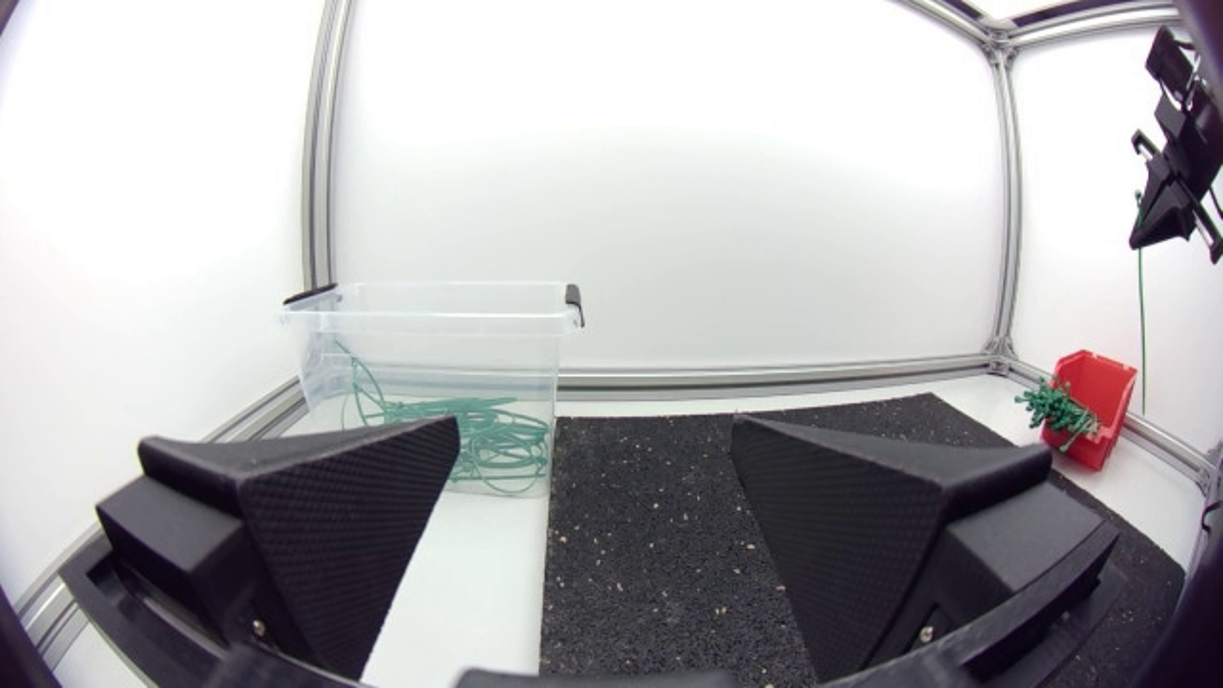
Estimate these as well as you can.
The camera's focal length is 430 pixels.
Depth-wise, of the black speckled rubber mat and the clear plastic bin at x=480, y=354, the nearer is the black speckled rubber mat.
